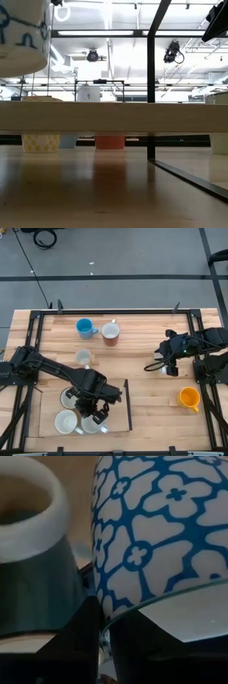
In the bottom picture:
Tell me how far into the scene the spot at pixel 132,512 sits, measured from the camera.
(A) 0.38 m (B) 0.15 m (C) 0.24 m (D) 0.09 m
(D)
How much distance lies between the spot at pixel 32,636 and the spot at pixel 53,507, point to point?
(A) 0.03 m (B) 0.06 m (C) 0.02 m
(B)
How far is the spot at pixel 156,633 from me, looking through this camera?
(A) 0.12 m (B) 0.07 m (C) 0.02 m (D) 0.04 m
(B)
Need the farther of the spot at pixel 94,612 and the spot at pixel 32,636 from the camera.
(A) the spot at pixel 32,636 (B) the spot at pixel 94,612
(A)
